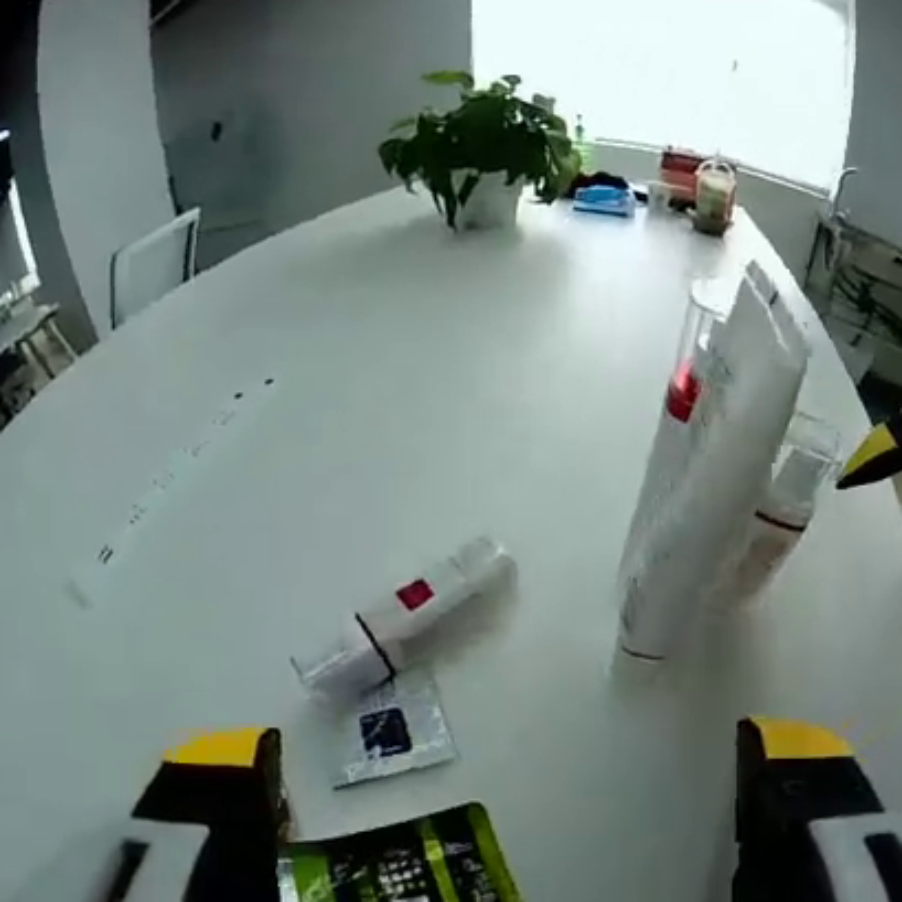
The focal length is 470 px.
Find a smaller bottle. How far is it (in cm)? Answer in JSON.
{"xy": [384, 638], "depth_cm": 20.3}
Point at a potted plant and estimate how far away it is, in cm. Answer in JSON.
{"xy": [501, 142], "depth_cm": 59.5}
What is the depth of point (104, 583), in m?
0.25
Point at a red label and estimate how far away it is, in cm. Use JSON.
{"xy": [413, 594], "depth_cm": 21.9}
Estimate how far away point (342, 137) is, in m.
1.83
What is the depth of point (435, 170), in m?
0.65
